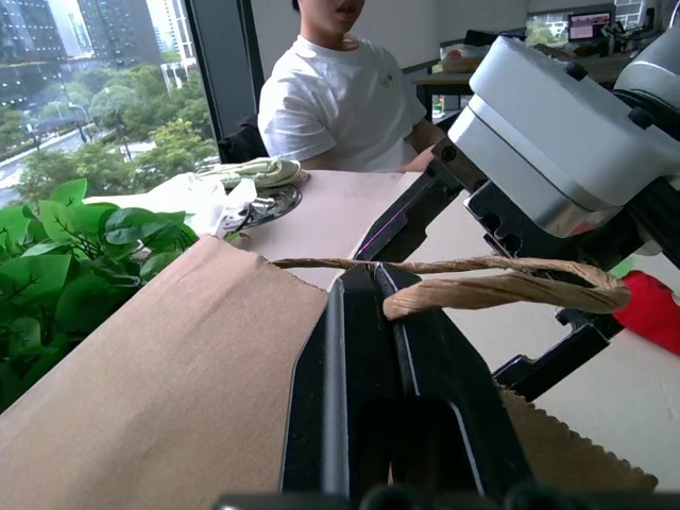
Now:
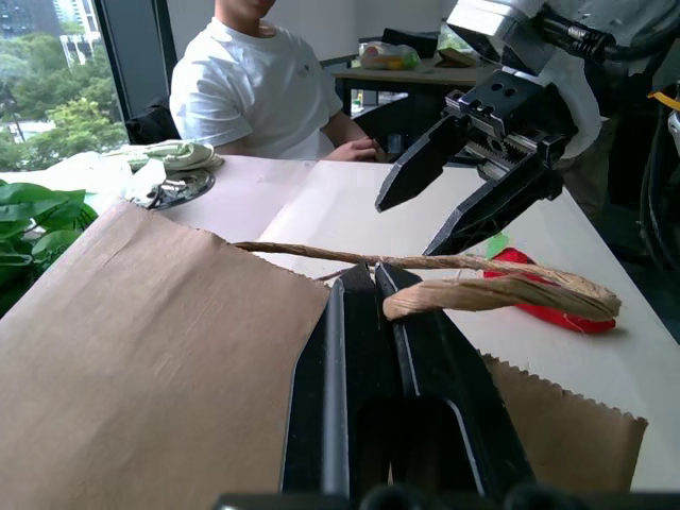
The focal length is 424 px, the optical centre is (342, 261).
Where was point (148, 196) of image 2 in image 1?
[240, 213]
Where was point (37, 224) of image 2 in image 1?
[144, 245]
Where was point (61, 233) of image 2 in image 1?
[164, 255]
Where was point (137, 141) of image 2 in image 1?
[228, 159]
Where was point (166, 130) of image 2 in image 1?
[255, 147]
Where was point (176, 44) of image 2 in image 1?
[263, 64]
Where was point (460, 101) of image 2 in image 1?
moved
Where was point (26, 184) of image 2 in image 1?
[135, 208]
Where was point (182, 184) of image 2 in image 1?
[271, 201]
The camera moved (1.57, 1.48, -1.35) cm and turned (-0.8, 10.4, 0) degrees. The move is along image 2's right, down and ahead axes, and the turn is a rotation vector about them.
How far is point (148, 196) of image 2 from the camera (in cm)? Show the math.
In image 1: (240, 213)
Lens distortion: small
Corrected for the turn = (240, 213) rotated by (0.8, -10.4, 0) degrees = (154, 204)
Parallax in y = 204 - 196 = 8 px, too small to triangulate
Depth ~ 56.9 cm
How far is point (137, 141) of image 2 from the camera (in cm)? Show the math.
In image 1: (228, 159)
Lens distortion: small
Corrected for the turn = (228, 159) rotated by (0.8, -10.4, 0) degrees = (140, 145)
Parallax in y = 145 - 141 = 4 px, too small to triangulate
Depth ~ 89.2 cm
